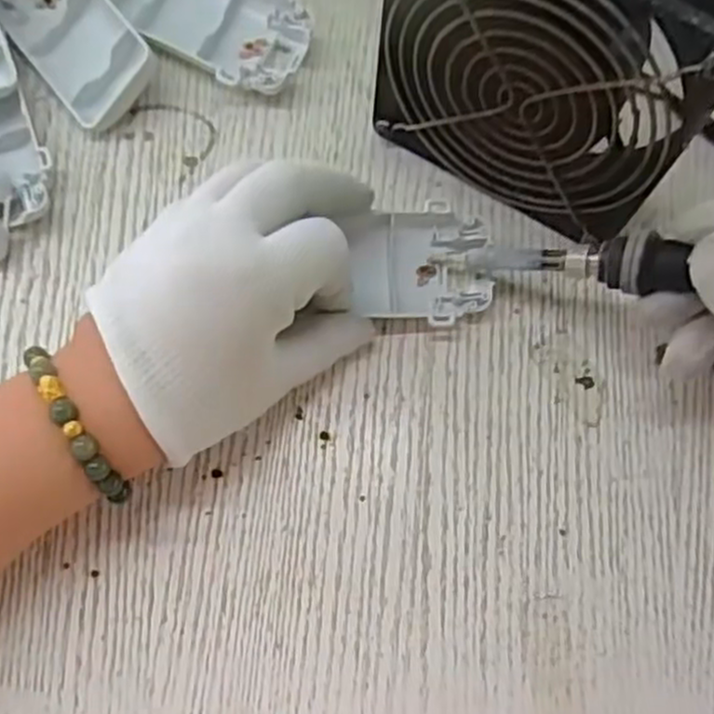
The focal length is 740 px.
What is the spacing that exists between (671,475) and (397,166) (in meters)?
0.183

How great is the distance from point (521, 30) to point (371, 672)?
239 millimetres

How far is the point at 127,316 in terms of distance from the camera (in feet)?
0.850

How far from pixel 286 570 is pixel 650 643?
6.05 inches

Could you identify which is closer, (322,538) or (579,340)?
(322,538)

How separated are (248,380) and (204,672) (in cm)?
12.2

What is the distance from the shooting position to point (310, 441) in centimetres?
31.5

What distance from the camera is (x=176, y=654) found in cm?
28.2

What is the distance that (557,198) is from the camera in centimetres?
32.8

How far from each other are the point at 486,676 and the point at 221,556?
0.120 meters

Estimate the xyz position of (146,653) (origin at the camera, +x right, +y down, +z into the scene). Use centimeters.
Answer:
(-8.7, 12.3, 28.2)

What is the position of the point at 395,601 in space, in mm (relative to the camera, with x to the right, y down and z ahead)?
(16, 103, 293)

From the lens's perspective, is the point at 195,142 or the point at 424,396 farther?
the point at 195,142

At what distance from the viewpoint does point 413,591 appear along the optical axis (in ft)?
0.968

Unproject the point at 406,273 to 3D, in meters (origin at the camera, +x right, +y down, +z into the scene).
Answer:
(0.021, -0.033, 0.339)

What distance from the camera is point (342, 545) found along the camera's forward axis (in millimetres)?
301

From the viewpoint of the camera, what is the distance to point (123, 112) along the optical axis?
1.159 feet

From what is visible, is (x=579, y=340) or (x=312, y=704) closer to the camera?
(x=312, y=704)

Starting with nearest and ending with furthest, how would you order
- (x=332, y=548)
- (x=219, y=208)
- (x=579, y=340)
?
(x=219, y=208) < (x=332, y=548) < (x=579, y=340)

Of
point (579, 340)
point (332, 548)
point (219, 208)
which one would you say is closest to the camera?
point (219, 208)

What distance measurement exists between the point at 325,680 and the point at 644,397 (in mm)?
183

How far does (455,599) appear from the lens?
0.968 feet

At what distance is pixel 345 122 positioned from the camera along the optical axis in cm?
36.5
